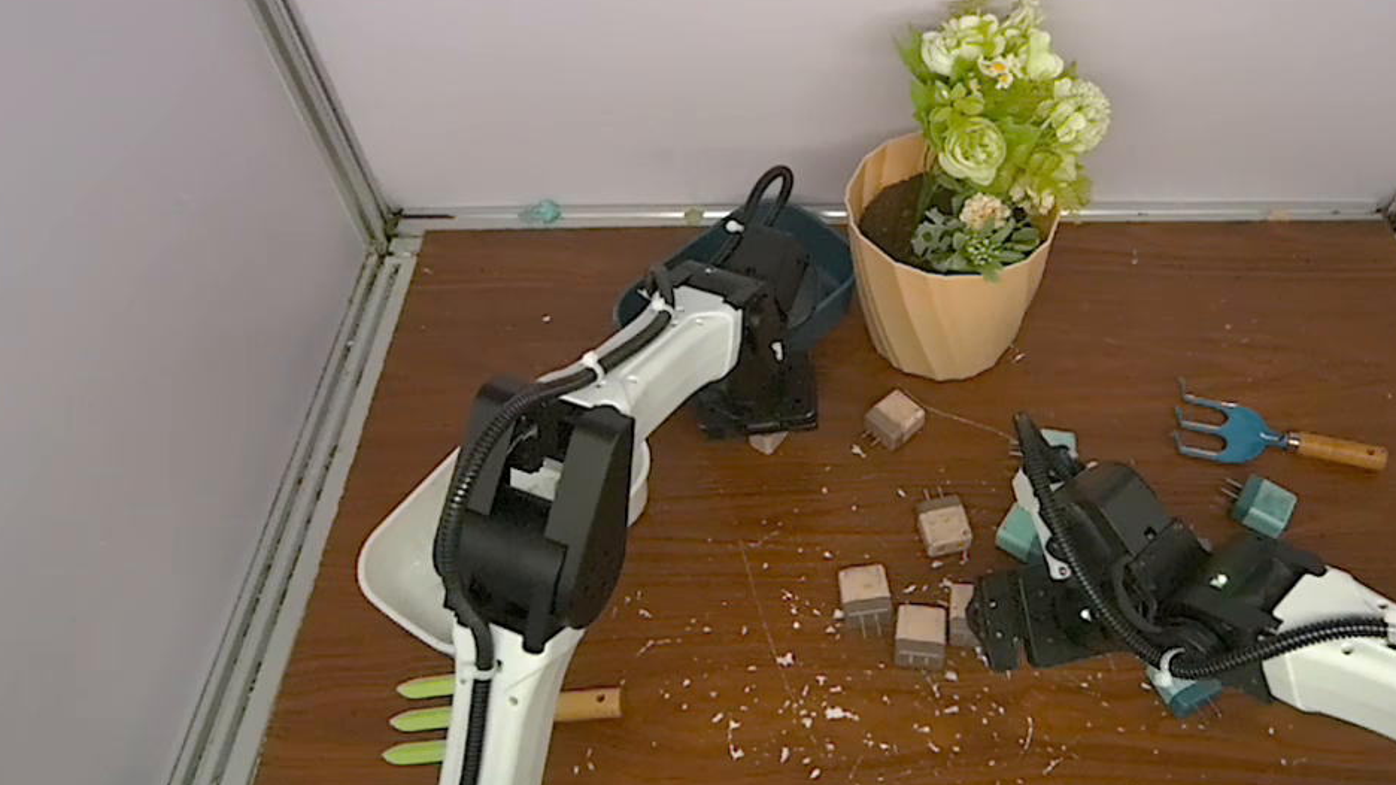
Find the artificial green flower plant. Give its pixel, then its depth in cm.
(1011, 129), 91.9 cm
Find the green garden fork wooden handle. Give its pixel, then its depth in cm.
(574, 706), 86.5 cm
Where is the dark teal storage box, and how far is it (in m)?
(821, 244), 1.138 m
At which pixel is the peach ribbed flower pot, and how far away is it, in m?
(935, 323), 0.991 m
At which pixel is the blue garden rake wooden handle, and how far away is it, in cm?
(1247, 435), 104.7 cm
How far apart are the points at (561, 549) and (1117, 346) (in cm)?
69.4
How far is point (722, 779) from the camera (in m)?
0.85
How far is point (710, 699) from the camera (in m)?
0.89
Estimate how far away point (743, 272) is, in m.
0.87
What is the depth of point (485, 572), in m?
0.60
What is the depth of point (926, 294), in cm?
95.5
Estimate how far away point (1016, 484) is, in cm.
81.2
